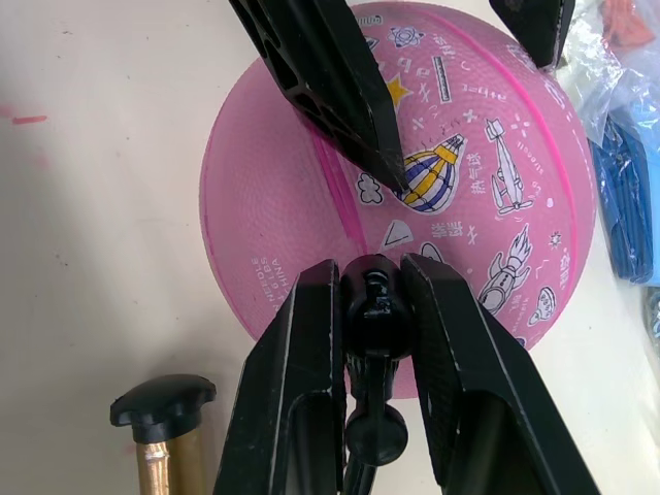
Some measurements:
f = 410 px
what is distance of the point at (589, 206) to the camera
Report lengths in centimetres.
It's about 12.0 centimetres away.
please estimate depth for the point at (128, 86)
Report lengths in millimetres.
It's roughly 235 millimetres from the lens.
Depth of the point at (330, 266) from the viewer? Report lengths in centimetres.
Depth: 9.5 centimetres.
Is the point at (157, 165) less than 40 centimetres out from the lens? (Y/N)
Y
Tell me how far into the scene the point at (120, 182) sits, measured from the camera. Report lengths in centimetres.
About 22.3 centimetres from the camera.
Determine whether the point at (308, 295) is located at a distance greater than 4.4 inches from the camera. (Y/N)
N
